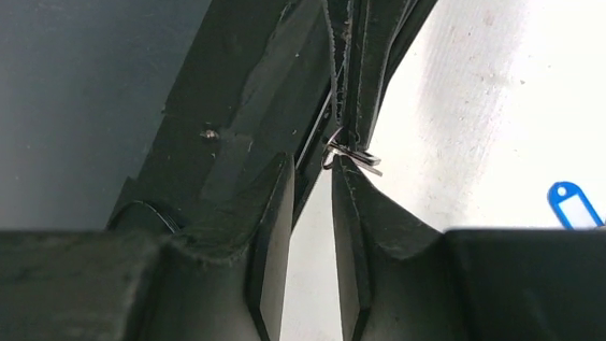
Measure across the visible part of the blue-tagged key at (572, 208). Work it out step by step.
Actual size ≈ 2.2 cm
Edge pixels: (558, 218), (587, 198)
Size in pixels = √((587 - 558)² + (218 - 198)²) = 35 px
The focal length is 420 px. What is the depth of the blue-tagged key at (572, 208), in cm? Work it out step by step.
Distance from the camera = focal length × actual size / size in pixels = 420 × 2.2 / 35 = 26.4 cm
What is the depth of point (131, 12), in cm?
40.4
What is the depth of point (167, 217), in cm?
36.0
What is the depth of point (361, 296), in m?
0.061
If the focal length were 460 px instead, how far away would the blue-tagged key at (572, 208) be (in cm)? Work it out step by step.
Distance from the camera = focal length × actual size / size in pixels = 460 × 2.2 / 35 = 28.9 cm
